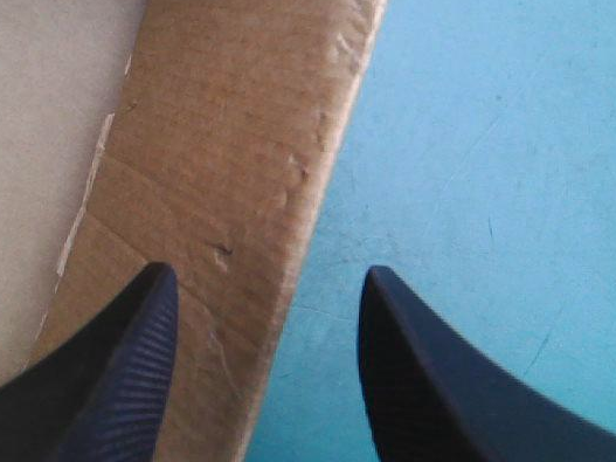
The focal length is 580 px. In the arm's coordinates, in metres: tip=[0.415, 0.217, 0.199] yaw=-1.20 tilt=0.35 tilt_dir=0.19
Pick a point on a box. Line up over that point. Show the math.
Box: at (206, 163)
Going straight down, the gripper lands at: (265, 294)
Offset right in the image ~ -0.014 m
Offset up in the image ~ 0.029 m
Image right, in the arm's axes = (cos(yaw), sin(yaw)) = (cos(-1.20), sin(-1.20)) = (0.362, -0.932)
Image up, in the arm's axes = (-sin(yaw), cos(yaw)) = (0.932, 0.362)
Move = offset right * image right + offset up * image up = -0.014 * (0.362, -0.932) + 0.029 * (0.932, 0.362) = (0.022, 0.024) m
New position = tip + move = (0.415, 0.217) + (0.022, 0.024) = (0.437, 0.241) m
Length of the move = sqrt(0.022**2 + 0.024**2) = 0.033 m
Already lined up (within 0.02 m)? 0.033 >= 0.02, so no
